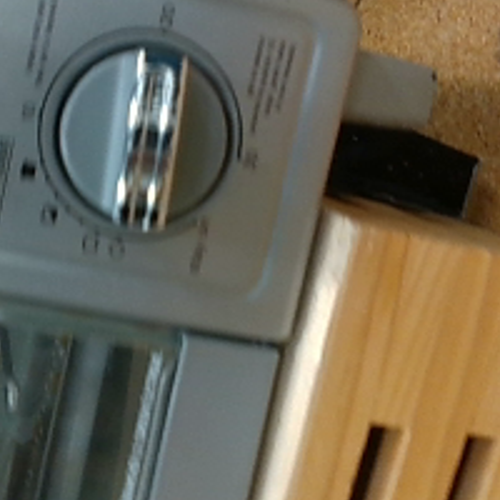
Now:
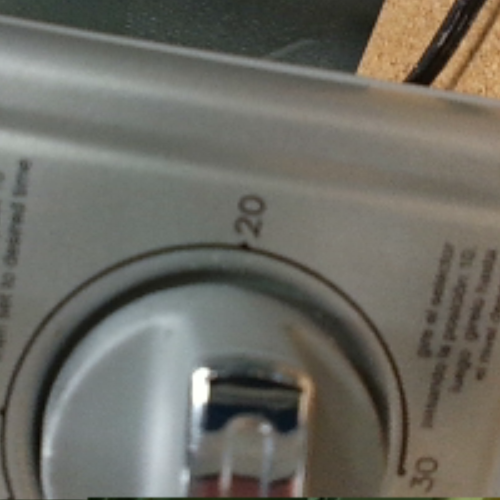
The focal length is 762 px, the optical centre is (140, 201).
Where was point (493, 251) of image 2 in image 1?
[284, 41]
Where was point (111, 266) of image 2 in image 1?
[98, 36]
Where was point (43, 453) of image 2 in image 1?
[62, 126]
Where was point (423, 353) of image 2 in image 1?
[250, 92]
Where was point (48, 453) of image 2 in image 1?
[65, 124]
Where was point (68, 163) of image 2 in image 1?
out of view
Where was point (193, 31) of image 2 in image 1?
hidden
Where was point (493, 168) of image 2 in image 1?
[285, 0]
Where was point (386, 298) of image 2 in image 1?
[232, 62]
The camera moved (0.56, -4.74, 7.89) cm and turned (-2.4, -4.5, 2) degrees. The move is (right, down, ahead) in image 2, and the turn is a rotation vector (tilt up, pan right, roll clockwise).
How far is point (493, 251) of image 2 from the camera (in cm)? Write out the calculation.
Same point in image 1: (284, 41)
Lens distortion: small
Without the rotation = (284, 41) rotated by (2.4, 4.5, -2) degrees = (342, -2)
Disparity in y = -2 - 251 = -253 px
Pixels from centre = -2 - 201 = -203 px
Depth = (focal length × move down - pixels from centre × move ahead) / disparity = (762 × (-4.74) - (-203) × 7.89) / (-253) = (-3611.88 - (-1601.67)) / (-253) = -2010.21 / (-253) = 7.9 cm
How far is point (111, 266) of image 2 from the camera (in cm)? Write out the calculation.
Same point in image 1: (98, 36)
Lens distortion: small
Without the rotation = (98, 36) rotated by (2.4, 4.5, -2) degrees = (151, 3)
Disparity in y = 3 - 266 = -263 px
Pixels from centre = 3 - 201 = -198 px
Depth = (focal length × move down - pixels from centre × move ahead) / disparity = (762 × (-4.74) - (-198) × 7.89) / (-263) = (-3611.88 - (-1562.22)) / (-263) = -2049.66 / (-263) = 7.8 cm
